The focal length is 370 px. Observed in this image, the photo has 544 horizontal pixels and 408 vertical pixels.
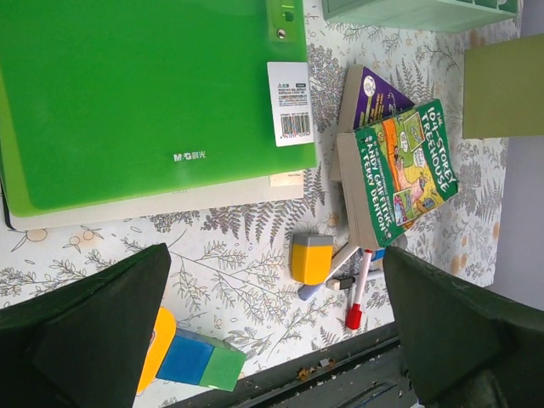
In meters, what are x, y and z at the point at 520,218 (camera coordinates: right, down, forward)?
(0.569, 0.034, 0.816)

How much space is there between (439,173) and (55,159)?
1.438 ft

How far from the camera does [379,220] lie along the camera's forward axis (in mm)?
396

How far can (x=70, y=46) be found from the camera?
0.228 metres

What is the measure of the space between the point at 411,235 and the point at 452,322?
1.615 feet

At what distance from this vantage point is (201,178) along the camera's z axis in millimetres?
284

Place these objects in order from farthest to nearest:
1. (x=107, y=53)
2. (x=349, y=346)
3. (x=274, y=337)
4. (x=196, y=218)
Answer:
(x=349, y=346), (x=274, y=337), (x=196, y=218), (x=107, y=53)

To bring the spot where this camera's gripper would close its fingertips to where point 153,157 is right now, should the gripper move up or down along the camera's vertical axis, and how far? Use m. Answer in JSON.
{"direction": "up", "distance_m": 0.053}

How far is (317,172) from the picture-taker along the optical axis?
399 mm

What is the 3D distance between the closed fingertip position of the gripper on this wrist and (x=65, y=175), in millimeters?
161

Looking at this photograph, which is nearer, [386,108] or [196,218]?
[196,218]

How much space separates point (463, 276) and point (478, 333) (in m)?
0.716

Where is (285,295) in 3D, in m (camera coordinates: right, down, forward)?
(0.014, 0.096, 0.384)

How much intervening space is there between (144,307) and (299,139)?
235 mm

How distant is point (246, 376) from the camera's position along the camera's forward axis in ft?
1.178

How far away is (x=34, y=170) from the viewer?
22.3 centimetres

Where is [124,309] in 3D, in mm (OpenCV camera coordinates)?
(-43, 31, 107)

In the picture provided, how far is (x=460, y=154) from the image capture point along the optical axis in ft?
2.095

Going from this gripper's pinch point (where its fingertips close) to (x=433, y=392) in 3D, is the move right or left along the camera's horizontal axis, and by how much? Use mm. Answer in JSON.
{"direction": "right", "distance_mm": 44}

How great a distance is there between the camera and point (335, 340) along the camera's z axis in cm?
44.7

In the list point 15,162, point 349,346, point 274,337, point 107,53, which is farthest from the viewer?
point 349,346

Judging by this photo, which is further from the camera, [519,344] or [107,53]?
[107,53]

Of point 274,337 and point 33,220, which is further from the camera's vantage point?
point 274,337

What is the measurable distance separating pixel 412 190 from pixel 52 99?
37.4cm

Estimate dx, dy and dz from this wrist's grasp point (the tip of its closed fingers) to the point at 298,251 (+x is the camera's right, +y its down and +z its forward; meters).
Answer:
(0.027, 0.028, 0.226)

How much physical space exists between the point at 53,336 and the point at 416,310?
0.321 ft

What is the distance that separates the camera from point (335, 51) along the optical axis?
40.1 cm
